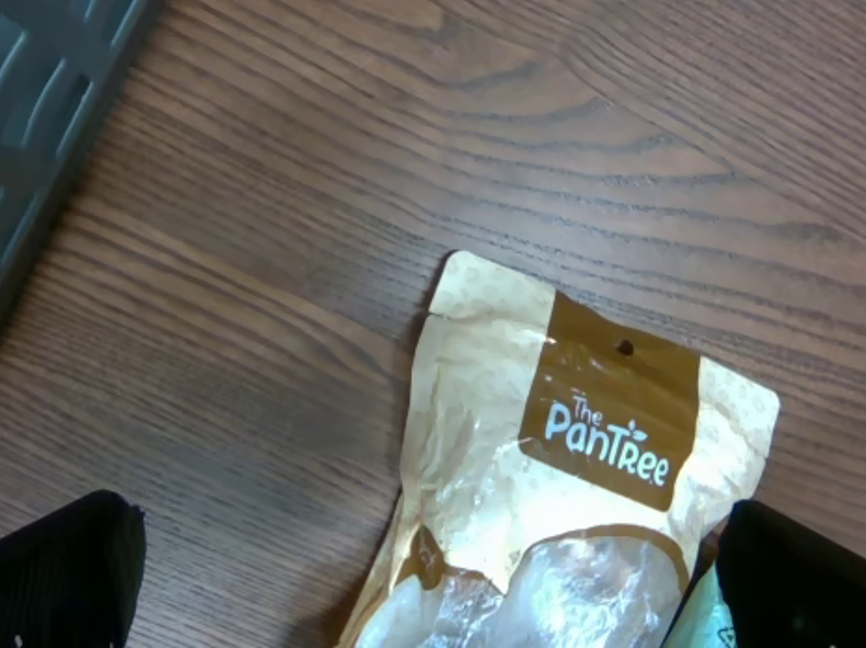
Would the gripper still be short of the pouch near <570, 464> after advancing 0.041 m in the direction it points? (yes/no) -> yes
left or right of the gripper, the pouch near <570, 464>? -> With the gripper as reference, the pouch near <570, 464> sits to the right.
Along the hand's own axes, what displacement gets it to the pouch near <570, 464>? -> In the end effector's own frame, reaching the pouch near <570, 464> takes a move of 0.053 m right, 0.069 m down and 0.098 m forward.
